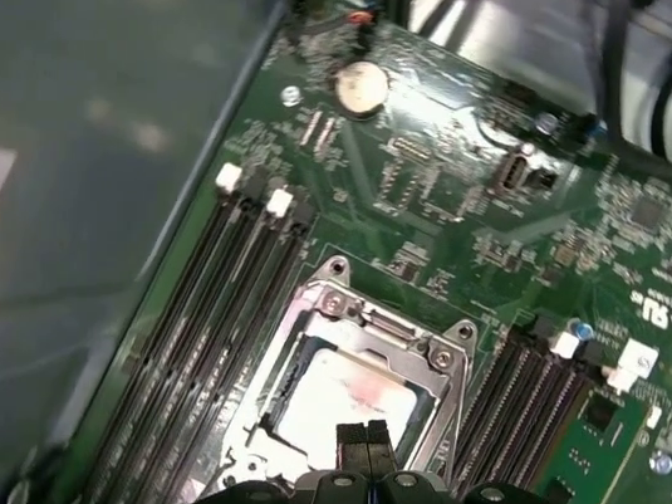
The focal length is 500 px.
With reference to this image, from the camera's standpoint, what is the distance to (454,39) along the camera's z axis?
0.690 ft

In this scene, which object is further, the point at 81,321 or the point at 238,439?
the point at 238,439

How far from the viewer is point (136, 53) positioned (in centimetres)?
11.5

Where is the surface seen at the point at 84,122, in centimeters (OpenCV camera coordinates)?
(-5.5, -2.9, 10.9)

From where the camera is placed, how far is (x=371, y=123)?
0.195 m

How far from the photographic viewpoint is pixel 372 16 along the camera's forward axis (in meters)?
0.178

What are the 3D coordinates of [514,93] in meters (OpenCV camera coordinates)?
(0.069, -0.062, 0.192)

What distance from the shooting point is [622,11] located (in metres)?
0.136

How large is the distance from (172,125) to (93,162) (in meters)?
0.038

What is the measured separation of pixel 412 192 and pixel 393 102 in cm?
3.6

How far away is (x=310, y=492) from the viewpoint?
0.355 ft

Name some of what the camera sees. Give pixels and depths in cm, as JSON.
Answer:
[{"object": "cpu cover", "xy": [369, 323], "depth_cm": 19.0}]

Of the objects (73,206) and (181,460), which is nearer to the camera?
(73,206)

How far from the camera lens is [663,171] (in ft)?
0.614

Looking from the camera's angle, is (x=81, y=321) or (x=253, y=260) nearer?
(x=81, y=321)

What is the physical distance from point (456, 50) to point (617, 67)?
0.249 ft

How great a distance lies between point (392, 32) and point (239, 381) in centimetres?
15.0

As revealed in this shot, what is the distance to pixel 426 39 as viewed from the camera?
0.195 meters
